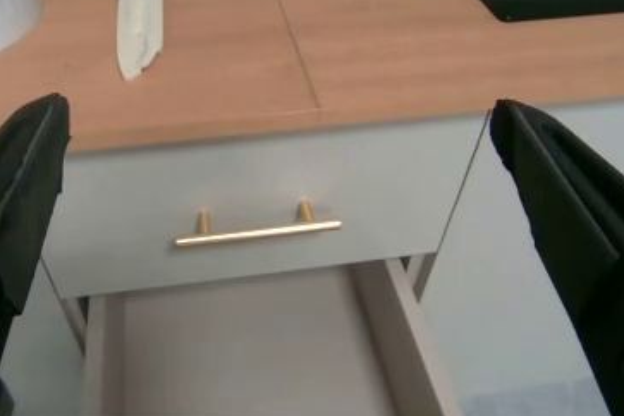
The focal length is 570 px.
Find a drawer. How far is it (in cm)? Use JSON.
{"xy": [289, 349], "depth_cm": 58.4}
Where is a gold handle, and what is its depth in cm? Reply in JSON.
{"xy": [308, 224], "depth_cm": 42.5}
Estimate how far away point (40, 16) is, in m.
0.44
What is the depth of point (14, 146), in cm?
10.3
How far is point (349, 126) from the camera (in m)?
0.38
